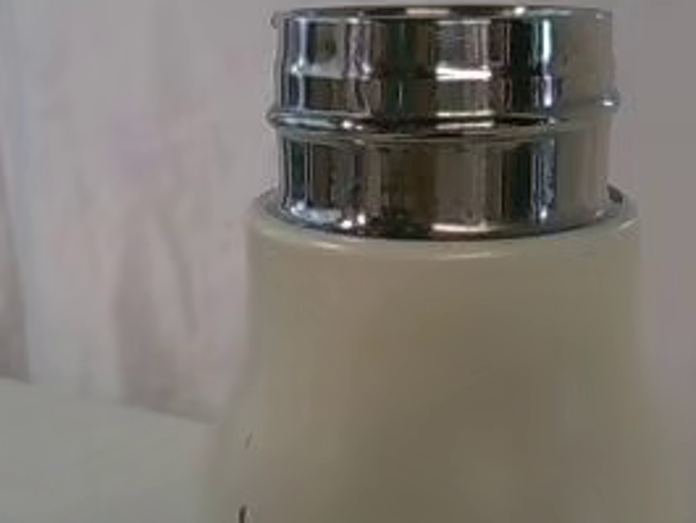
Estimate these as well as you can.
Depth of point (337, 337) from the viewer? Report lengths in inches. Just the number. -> 4.5
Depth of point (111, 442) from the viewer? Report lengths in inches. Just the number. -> 21.7
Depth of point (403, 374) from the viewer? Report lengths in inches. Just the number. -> 4.4
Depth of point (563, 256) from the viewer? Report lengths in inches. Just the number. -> 4.4
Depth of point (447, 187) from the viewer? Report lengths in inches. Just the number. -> 4.4
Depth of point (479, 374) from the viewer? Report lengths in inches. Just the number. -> 4.3
